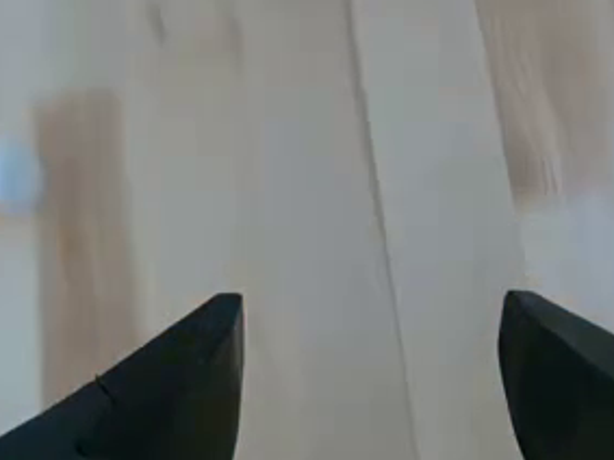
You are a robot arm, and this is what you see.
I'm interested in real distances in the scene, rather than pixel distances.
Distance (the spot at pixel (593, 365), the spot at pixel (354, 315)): 0.163 meters
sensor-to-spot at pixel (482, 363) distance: 0.227 meters
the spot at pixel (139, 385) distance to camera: 0.075 meters
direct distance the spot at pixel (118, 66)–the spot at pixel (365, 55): 0.099 meters
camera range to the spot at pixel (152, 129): 0.269 meters
